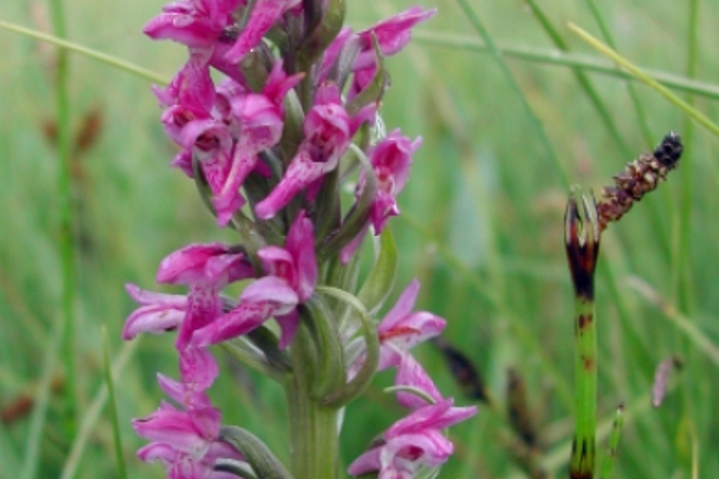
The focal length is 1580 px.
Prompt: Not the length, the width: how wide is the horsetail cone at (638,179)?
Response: 0.4 cm

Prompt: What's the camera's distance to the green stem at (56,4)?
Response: 28.7 cm

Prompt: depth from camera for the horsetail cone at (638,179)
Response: 19.1 cm

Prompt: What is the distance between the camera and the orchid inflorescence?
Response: 20.5 cm

